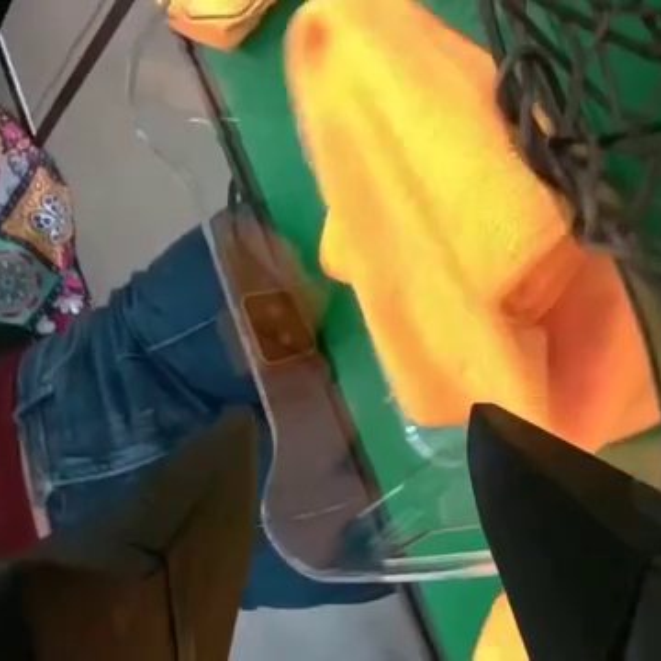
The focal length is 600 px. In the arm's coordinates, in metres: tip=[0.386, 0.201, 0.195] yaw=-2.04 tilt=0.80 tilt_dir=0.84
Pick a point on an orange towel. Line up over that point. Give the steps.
Orange towel: at (502, 322)
Where the gripper would land: (627, 338)
Gap right in the image ≈ -0.028 m
Gap up in the image ≈ 0.007 m
Image right, in the arm's axes = (cos(yaw), sin(yaw)) = (cos(-2.04), sin(-2.04)) = (-0.452, -0.892)
Image up, in the arm's axes = (-sin(yaw), cos(yaw)) = (0.892, -0.452)
Move = gap right × image right + gap up × image up = -0.028 × (-0.452, -0.892) + 0.007 × (0.892, -0.452) = (0.019, 0.022) m
Target = tip + move = (0.386, 0.201) + (0.019, 0.022) = (0.405, 0.223) m
Length of the move = √(0.019² + 0.022²) = 0.029 m
Lined up to begin with (within 0.02 m)? 0.029 ≥ 0.02, so no
